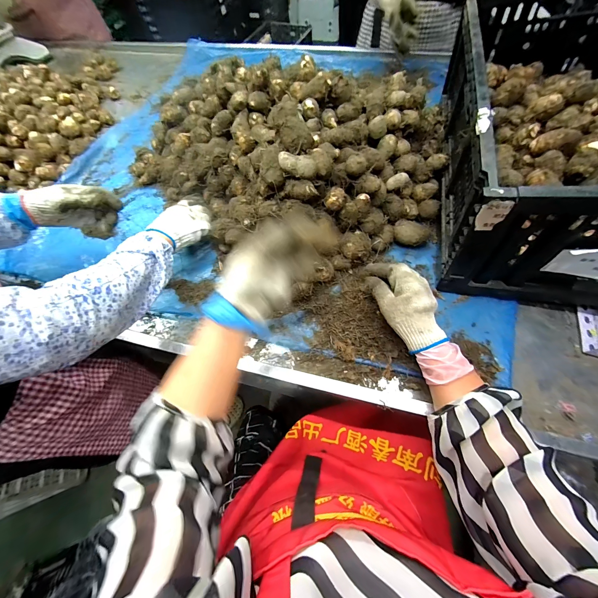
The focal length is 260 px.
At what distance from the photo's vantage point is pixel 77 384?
0.426 metres

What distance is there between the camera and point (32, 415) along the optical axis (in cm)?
37.9

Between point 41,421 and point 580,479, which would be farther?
point 580,479

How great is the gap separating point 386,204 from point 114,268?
485mm

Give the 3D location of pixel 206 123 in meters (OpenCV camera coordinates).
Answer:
(-0.207, -0.393, 0.581)

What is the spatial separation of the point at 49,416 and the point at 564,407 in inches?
30.45

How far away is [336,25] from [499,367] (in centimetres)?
267.1

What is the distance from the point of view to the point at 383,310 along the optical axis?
0.408 meters

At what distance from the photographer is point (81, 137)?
0.744 m

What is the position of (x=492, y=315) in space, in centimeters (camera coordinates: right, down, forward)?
(33.7, 2.8, 45.2)

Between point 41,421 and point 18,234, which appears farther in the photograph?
point 18,234

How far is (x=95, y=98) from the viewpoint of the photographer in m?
0.858

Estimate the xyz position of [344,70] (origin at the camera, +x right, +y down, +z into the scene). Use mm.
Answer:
(146, -736, 834)

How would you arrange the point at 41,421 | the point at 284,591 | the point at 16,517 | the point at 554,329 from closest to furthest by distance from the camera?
the point at 284,591 → the point at 41,421 → the point at 554,329 → the point at 16,517

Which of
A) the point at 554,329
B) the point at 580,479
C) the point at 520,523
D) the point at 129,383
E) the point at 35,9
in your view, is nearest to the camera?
the point at 520,523

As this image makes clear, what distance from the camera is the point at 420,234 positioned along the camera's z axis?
0.499 metres

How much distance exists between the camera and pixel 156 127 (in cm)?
68.1

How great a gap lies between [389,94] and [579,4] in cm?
38.5

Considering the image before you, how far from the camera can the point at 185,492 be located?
0.240 metres

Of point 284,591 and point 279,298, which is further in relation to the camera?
point 279,298

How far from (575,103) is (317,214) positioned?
0.503 meters

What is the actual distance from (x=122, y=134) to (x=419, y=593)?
110.8 centimetres

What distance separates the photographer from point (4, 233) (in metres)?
0.457
